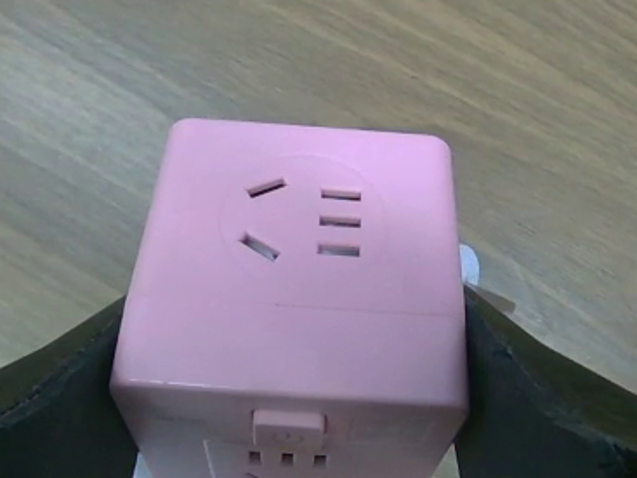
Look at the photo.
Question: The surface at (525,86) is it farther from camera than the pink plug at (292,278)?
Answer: yes

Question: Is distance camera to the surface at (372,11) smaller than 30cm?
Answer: yes

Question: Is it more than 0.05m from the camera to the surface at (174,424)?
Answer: yes

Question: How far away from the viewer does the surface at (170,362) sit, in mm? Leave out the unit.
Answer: 112

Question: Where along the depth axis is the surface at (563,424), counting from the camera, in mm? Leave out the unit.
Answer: 75

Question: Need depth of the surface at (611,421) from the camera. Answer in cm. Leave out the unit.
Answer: 7.7

